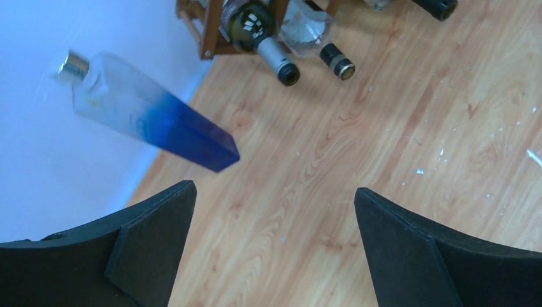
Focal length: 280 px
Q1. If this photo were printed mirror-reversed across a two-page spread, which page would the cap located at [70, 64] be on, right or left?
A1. right

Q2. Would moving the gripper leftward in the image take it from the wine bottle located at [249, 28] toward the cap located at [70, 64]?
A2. yes

